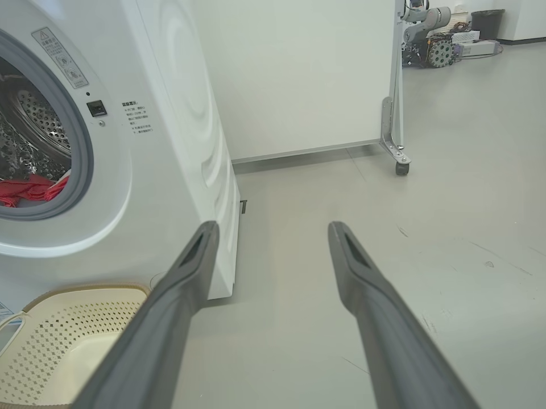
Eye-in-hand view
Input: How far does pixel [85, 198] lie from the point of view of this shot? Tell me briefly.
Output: From where the picture was taken, pixel [85, 198] is about 47.4 cm away.
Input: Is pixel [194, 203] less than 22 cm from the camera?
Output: nope
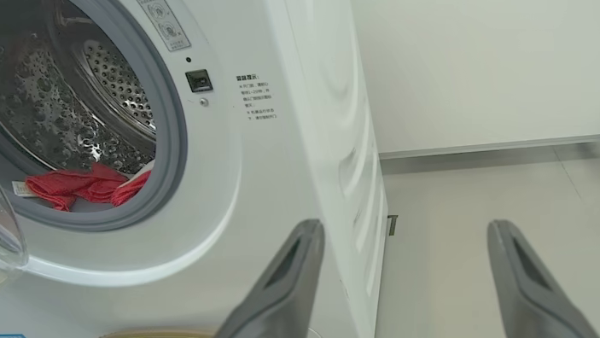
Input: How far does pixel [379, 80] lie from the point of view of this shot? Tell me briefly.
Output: From where the picture was taken, pixel [379, 80] is about 98.0 cm away.
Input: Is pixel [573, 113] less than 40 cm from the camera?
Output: nope
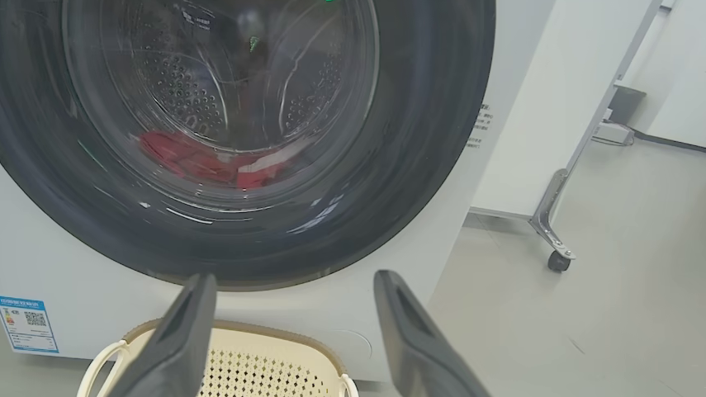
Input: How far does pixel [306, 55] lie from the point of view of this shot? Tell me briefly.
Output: From where the picture was taken, pixel [306, 55] is about 42.9 cm away.
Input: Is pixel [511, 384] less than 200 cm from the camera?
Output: yep
